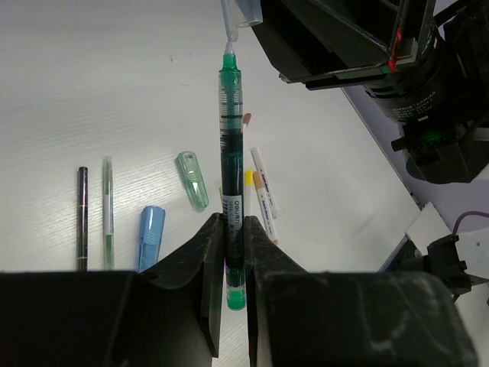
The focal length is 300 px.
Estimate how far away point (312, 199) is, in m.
0.544
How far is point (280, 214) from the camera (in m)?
0.488
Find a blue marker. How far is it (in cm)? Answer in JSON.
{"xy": [153, 215], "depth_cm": 36.0}
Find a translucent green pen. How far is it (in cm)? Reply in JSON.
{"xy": [108, 160], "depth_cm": 36.8}
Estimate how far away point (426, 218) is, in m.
0.735
